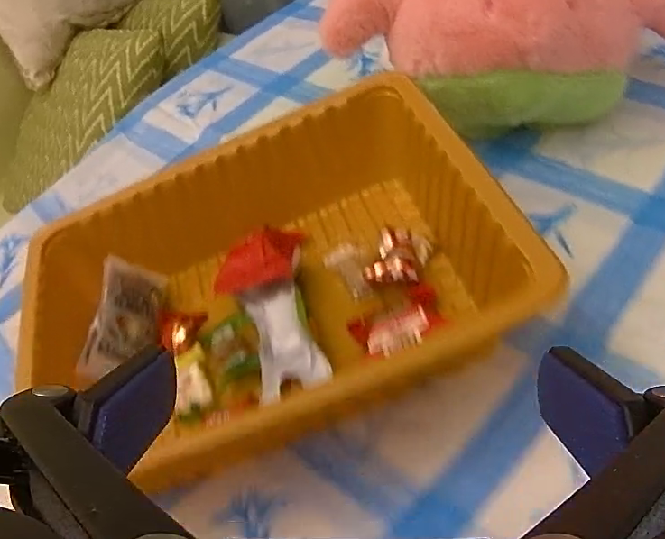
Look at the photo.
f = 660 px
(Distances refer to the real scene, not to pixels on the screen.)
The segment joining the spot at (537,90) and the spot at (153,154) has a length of 34 centimeters.
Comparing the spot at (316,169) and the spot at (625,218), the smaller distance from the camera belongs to the spot at (625,218).
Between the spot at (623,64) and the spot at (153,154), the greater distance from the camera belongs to the spot at (153,154).
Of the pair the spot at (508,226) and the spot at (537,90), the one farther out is the spot at (537,90).
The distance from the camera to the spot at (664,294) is 33 centimeters.
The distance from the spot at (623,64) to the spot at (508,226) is 17 centimeters.
